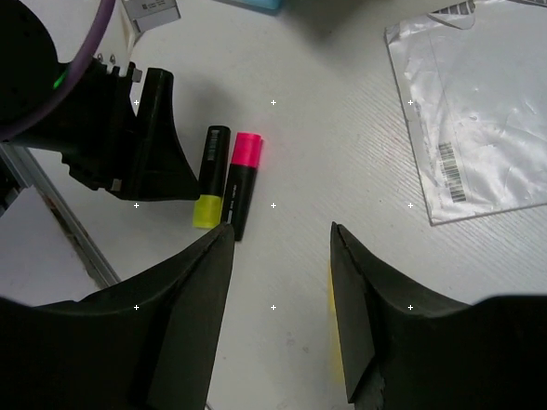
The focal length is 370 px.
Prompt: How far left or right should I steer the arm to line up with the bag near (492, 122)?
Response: right 0.164 m

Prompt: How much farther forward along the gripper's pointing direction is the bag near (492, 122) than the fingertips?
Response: 0.150 m

